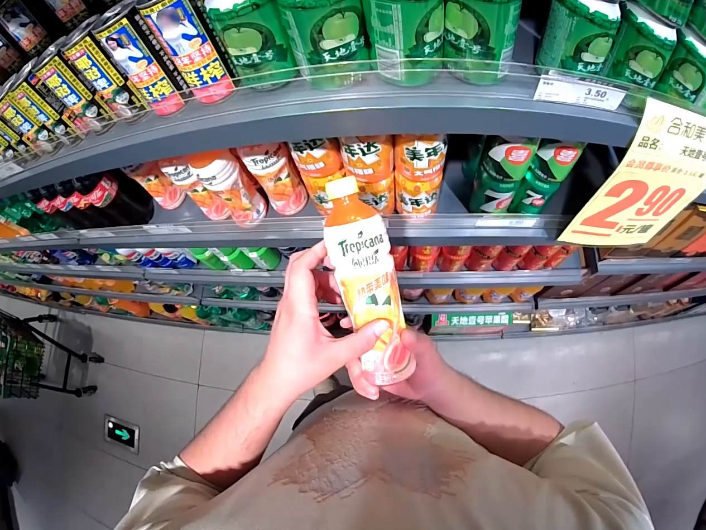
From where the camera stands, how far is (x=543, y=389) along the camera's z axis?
1433 millimetres

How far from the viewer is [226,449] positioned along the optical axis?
0.34 metres

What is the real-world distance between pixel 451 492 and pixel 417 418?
0.14 m

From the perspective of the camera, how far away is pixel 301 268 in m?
0.33

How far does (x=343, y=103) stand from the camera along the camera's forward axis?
0.980 feet

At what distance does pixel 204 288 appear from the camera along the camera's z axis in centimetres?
117.6

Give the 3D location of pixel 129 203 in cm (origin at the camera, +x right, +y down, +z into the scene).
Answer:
(-42.2, -11.6, 54.6)

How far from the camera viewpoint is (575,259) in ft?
2.43

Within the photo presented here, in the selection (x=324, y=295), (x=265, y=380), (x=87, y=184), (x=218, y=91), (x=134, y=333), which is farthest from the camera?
(x=134, y=333)

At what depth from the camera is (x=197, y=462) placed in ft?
1.13

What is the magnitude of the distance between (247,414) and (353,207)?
0.24 metres

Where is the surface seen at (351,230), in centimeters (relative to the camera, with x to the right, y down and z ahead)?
(-0.1, -3.1, 30.8)

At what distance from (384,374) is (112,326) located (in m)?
2.07

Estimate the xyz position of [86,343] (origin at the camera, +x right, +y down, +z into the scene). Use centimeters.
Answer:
(-169.3, 53.0, 167.7)

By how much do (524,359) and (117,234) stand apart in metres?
1.63

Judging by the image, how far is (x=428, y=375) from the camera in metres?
0.37

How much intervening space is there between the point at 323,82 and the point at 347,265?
0.17 m

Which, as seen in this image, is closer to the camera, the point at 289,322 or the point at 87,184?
the point at 289,322

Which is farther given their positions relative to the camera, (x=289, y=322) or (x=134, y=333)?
(x=134, y=333)

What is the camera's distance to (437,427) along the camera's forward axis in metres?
0.37

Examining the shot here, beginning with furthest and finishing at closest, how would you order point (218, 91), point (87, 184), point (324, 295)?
point (87, 184), point (324, 295), point (218, 91)

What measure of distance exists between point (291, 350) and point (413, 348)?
12.4cm
